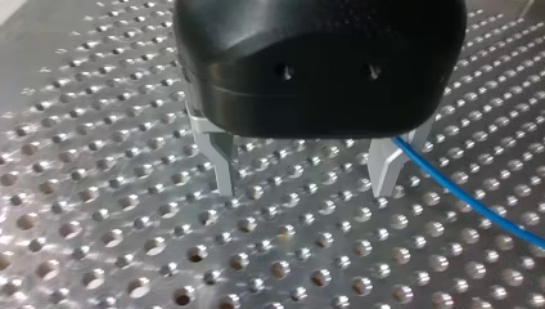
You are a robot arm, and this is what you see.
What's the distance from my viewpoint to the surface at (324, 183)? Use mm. approx. 222 mm
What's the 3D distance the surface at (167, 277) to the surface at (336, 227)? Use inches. approx. 3.4 in
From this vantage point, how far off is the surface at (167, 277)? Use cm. approx. 17.8 cm
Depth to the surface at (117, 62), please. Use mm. approx. 257 mm
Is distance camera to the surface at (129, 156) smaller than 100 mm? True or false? false
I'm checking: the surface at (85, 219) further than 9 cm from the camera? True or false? true
